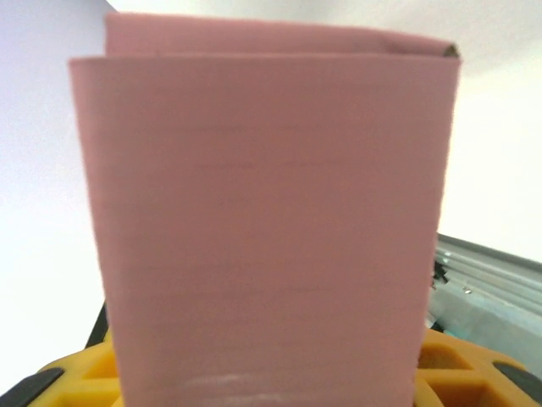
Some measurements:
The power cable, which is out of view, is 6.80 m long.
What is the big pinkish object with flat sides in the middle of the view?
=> It looks like a cardboard box.
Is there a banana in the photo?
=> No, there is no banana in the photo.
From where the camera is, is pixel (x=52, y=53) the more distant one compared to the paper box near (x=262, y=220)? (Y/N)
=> Y
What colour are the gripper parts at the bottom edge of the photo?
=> They are yellow-orange.
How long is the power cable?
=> The power cable is 6.80 m long.
